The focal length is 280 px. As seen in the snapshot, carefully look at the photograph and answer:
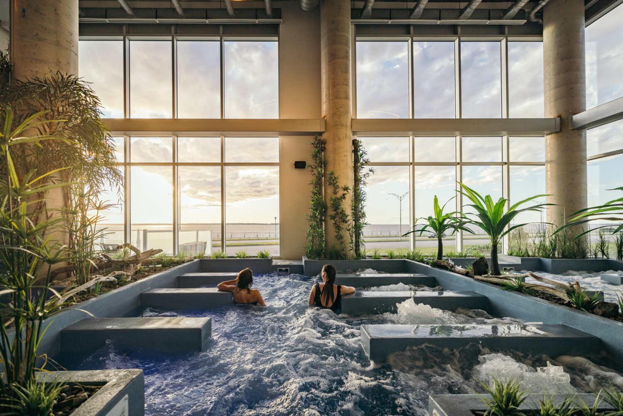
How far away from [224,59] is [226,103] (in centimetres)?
120

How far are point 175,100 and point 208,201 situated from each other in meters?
2.88

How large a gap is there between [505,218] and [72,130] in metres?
5.69

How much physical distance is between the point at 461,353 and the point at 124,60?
9.44m

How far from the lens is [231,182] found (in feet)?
25.3

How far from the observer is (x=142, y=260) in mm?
4543

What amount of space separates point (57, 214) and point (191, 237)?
4095mm

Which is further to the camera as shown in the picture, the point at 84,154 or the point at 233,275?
the point at 233,275

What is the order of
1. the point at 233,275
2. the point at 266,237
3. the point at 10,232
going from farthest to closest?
the point at 266,237 > the point at 233,275 > the point at 10,232

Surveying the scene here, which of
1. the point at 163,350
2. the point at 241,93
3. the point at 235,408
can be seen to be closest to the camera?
the point at 235,408

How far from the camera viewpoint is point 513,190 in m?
7.59

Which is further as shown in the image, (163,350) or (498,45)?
(498,45)

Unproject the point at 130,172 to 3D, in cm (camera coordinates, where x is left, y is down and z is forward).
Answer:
(486, -94, 746)

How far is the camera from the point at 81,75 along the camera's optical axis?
761cm

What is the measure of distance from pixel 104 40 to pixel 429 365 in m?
10.1

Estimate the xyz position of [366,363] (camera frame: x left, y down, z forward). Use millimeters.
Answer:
(-453, 1284, 2289)

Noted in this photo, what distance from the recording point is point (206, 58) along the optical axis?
7602mm

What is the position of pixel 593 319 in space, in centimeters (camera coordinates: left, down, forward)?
(-232, 91, 228)

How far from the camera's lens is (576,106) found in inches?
263

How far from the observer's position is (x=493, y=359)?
2.12 meters

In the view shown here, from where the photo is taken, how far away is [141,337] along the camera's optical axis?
7.93ft

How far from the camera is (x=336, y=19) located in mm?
6367

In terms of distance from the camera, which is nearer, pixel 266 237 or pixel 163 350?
pixel 163 350
